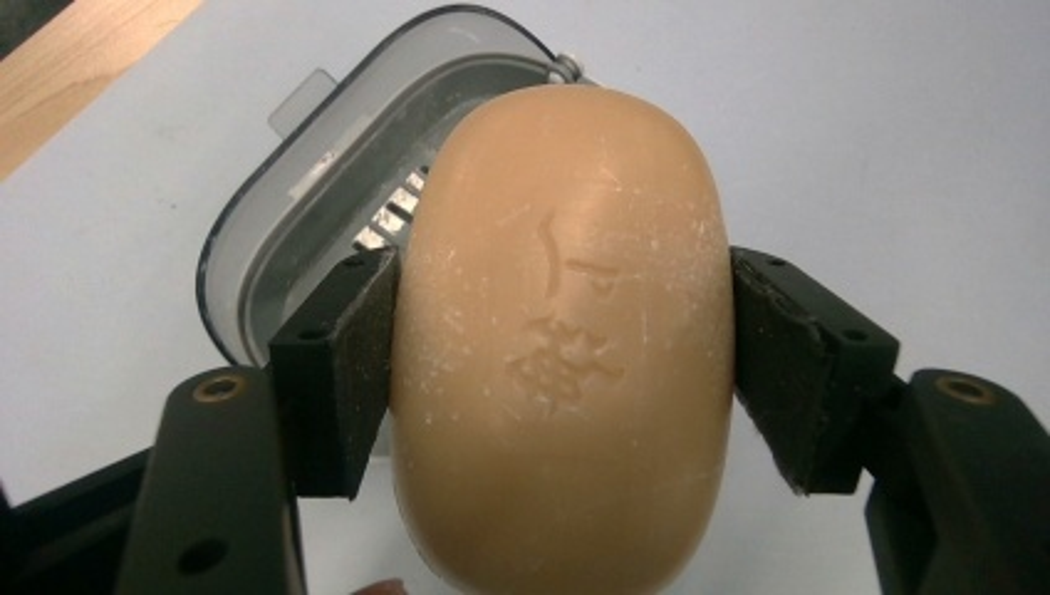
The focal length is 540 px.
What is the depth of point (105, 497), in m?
0.066
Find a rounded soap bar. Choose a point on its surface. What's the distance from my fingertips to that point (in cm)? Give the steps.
Where the fingertips would meet: pixel (549, 274), depth ≈ 10.8 cm
Rounded soap bar: pixel (563, 390), depth ≈ 7.5 cm
Forward = object depth - fingertip depth = 7.5 - 10.8 = -3.3 cm
Right of the fingertips ≈ 0.1 cm
Down from the fingertips ≈ 1.7 cm
Total distance = √(forward² + right² + down²) = √((-3.3)² + 0.1² + 1.7²) = 3.7 cm
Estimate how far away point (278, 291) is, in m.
0.154
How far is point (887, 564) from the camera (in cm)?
6.8
